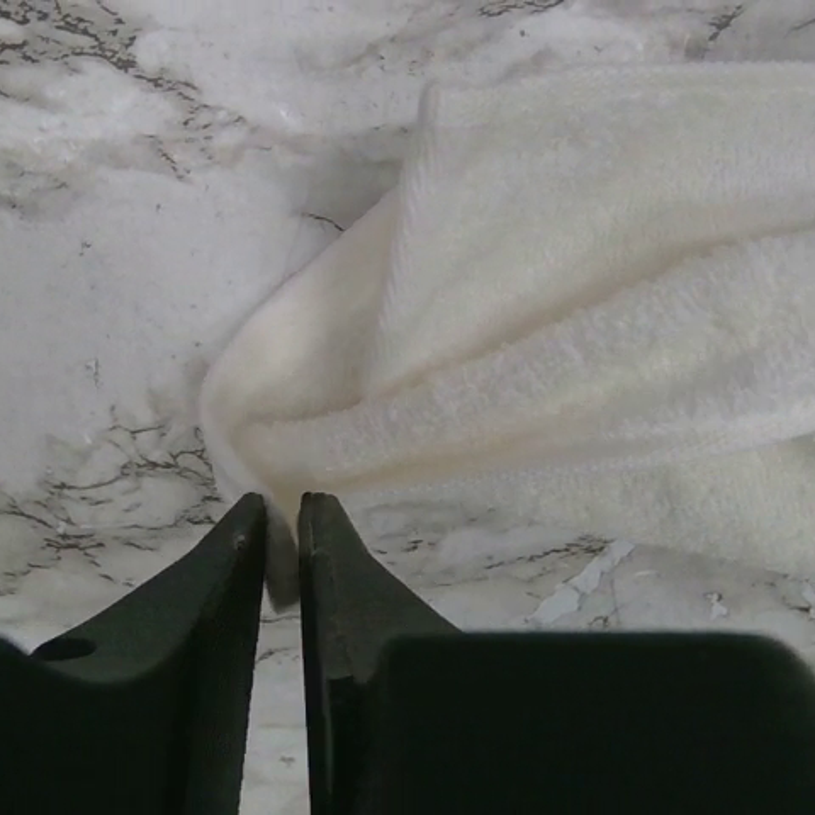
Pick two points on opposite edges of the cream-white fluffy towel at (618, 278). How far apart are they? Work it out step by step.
Real size ≈ 9.7 cm
Edges: (616, 535), (620, 67)
Size in pixels = √((620 - 616)² + (535 - 67)²) = 468 px
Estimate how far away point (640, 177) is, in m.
0.14
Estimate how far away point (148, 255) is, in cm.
16.3
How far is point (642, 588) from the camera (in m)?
0.19
